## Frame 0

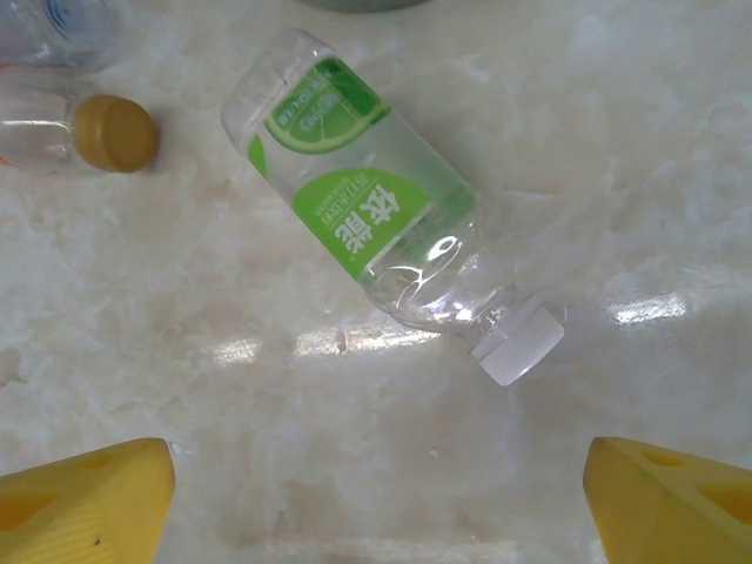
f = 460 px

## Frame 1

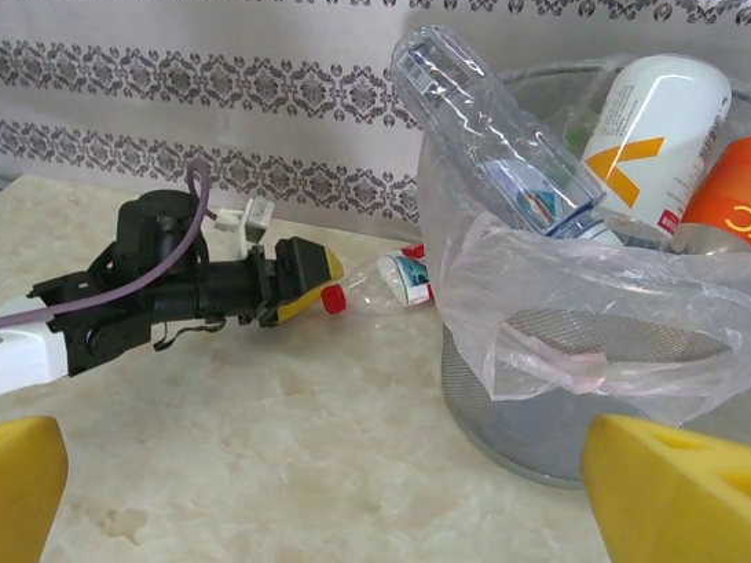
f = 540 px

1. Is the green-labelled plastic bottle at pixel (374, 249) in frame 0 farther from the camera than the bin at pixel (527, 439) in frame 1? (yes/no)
no
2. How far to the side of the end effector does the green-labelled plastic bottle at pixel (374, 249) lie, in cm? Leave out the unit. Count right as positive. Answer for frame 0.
-0.1
